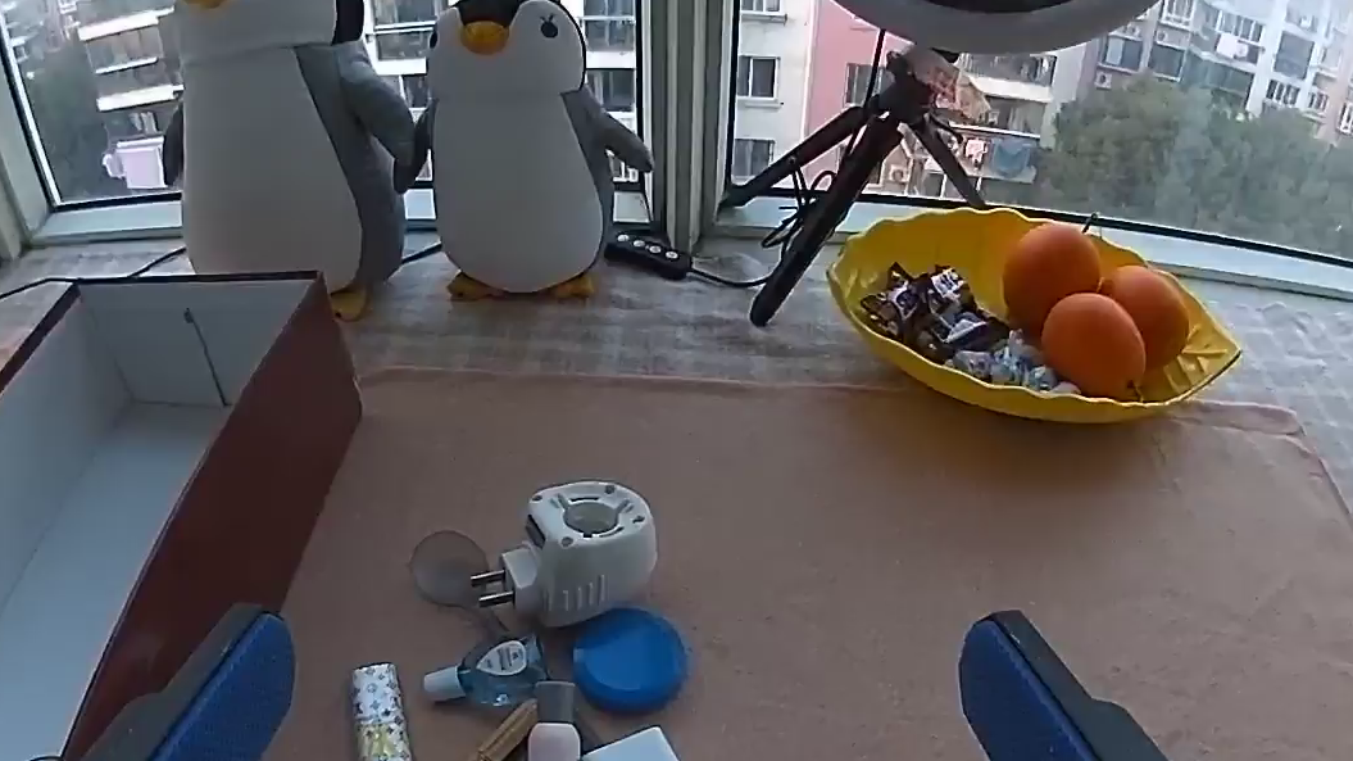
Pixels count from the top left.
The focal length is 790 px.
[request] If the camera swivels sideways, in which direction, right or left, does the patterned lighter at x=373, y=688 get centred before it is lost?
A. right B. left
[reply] B
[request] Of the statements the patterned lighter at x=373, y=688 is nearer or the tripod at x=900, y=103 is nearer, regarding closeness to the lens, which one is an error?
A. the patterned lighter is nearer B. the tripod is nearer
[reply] B
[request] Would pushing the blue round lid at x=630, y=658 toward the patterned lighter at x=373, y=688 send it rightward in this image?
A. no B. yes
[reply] A
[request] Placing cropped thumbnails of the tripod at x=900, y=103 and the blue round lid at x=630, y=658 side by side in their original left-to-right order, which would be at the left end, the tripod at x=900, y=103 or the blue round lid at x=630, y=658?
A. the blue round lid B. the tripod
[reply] A
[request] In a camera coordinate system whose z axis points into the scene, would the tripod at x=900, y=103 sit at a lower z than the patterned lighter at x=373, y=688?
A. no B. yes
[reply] A
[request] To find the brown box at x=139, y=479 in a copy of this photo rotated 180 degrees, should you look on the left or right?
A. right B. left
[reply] A
